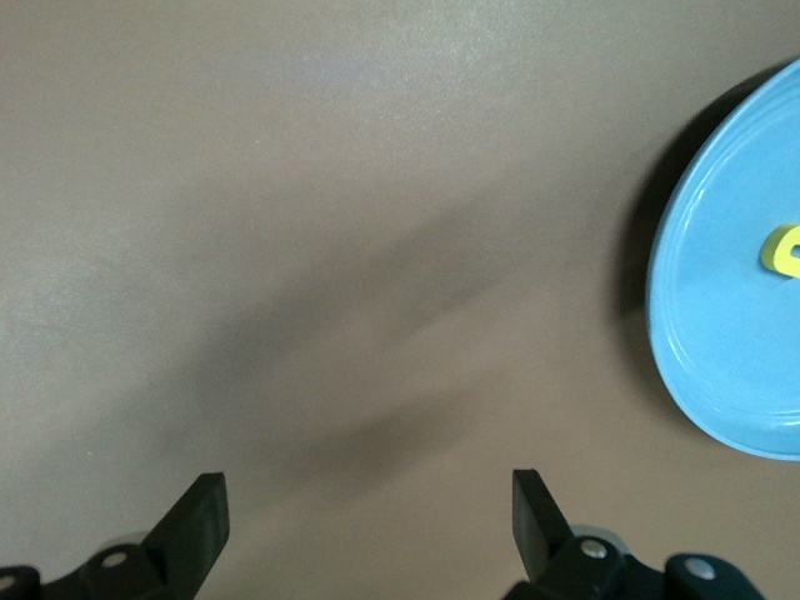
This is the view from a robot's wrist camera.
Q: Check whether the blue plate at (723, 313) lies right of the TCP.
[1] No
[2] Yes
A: 2
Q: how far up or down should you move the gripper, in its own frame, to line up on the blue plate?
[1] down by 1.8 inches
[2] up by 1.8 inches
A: 2
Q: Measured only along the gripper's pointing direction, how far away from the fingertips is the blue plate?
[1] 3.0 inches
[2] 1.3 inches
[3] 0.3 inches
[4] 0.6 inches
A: 1
